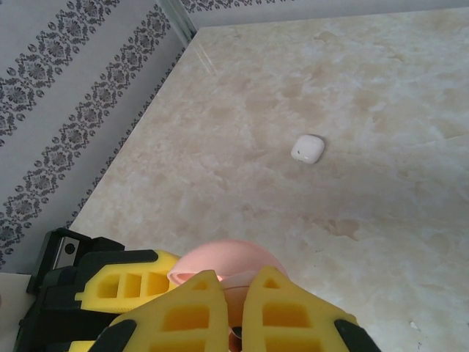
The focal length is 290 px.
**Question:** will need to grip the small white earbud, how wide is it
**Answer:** I'd put it at 45 millimetres.

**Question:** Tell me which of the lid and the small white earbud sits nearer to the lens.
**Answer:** The lid, it seems.

